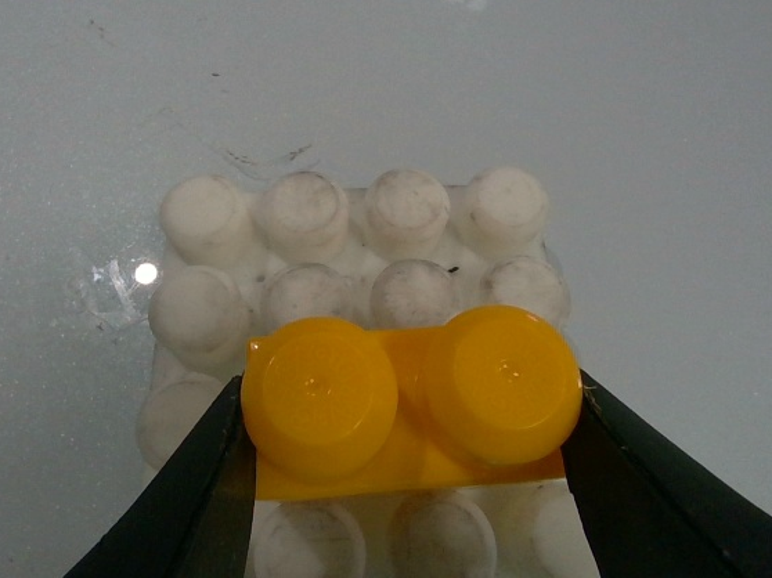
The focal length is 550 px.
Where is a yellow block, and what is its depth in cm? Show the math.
Position in the image: (468, 401)
Endpoints: (406, 329), (419, 488)
Size in pixels = √((419 - 406)² + (488 - 329)²) = 160 px
Real size ≈ 2.6 cm
Depth = focal length × real size / size in pixels = 550 × 2.6 / 160 = 8.9 cm
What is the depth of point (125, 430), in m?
0.16
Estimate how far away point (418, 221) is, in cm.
15.6
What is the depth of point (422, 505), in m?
0.12
